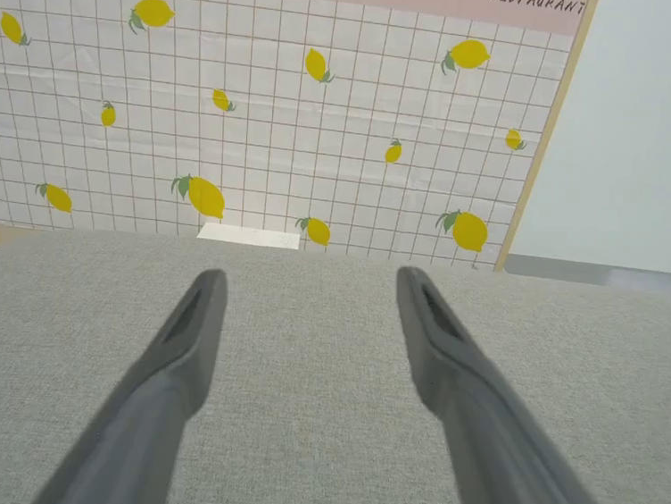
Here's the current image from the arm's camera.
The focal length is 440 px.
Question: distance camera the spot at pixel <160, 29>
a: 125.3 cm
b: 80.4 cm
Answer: b: 80.4 cm

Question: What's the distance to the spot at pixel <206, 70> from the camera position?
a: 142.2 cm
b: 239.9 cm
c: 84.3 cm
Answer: c: 84.3 cm

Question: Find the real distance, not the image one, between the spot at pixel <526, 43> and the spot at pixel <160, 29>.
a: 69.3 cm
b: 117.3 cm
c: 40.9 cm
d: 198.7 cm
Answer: a: 69.3 cm

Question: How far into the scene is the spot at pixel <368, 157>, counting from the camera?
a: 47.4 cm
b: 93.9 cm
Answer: b: 93.9 cm

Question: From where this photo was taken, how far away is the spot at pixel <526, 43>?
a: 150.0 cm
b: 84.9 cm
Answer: b: 84.9 cm

